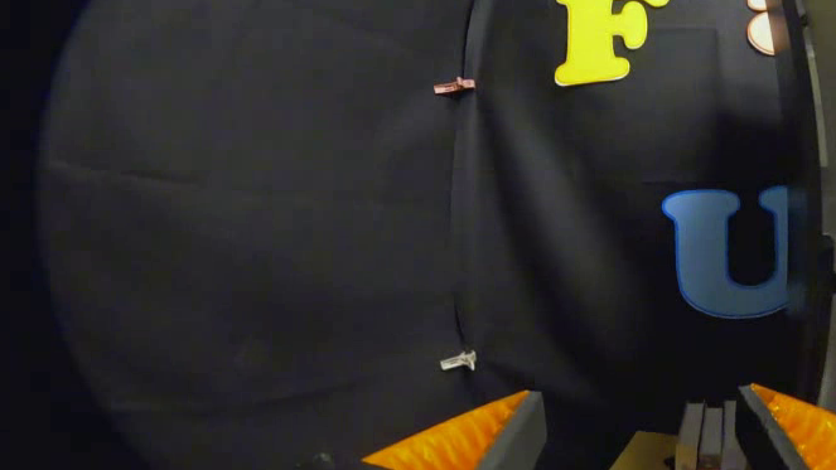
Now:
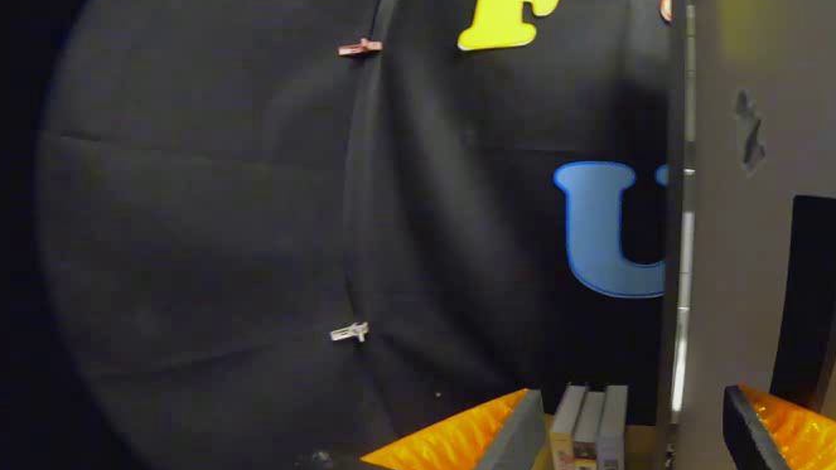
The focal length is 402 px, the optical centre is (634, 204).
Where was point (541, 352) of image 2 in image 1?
[654, 373]
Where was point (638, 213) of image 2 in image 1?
[744, 238]
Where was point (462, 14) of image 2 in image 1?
[553, 49]
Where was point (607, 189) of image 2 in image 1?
[713, 216]
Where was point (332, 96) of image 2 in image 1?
[434, 135]
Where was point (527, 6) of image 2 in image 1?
[618, 40]
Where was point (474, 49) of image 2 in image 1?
[572, 85]
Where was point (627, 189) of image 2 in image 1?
[733, 215]
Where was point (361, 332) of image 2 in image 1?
[470, 360]
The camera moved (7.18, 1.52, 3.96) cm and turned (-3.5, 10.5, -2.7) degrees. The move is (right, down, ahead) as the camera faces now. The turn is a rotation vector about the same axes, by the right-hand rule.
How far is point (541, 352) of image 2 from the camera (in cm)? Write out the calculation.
Match in image 1: (654, 373)
Lens distortion: too large to triangulate
Estimated depth ≈ 87.5 cm
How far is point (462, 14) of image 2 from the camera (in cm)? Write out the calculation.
Match in image 1: (553, 49)
Lens distortion: too large to triangulate
Estimated depth ≈ 81.9 cm
